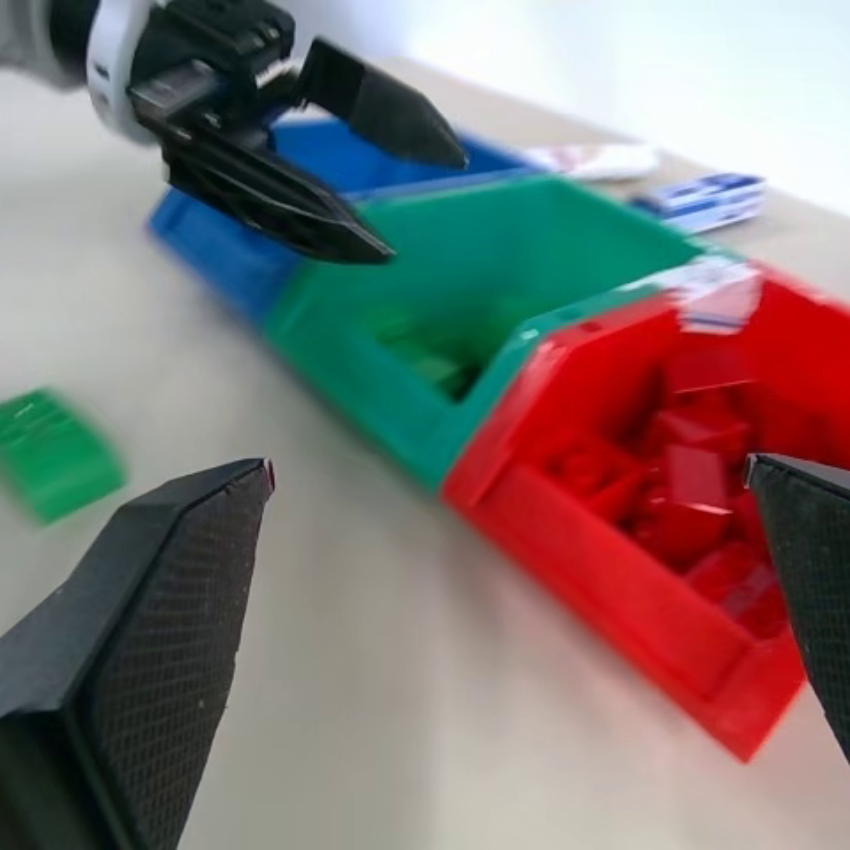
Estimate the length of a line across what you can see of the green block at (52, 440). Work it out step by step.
True size ≈ 3.4 cm
Opposite edges: (7, 486), (77, 416)
Size in pixels = √((77 - 7)² + (486 - 416)²) = 99 px
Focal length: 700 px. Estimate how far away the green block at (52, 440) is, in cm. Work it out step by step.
Distance = focal length · true size / size in pixels = 700 · 3.4 / 99 = 24.0 cm
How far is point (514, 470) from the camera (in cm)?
23.6
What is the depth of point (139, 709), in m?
0.063
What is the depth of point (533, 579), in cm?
24.1
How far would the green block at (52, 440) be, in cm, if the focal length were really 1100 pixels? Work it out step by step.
Distance = focal length · true size / size in pixels = 1100 · 3.4 / 99 = 37.8 cm
